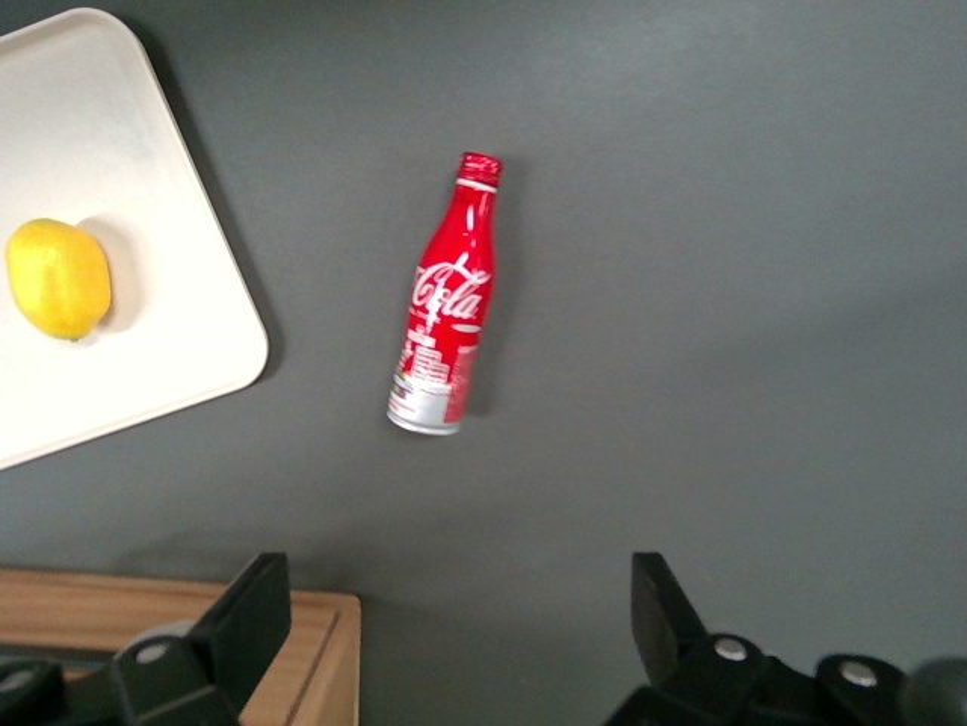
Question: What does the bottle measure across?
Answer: 4.9 centimetres

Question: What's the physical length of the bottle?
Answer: 18.4 centimetres

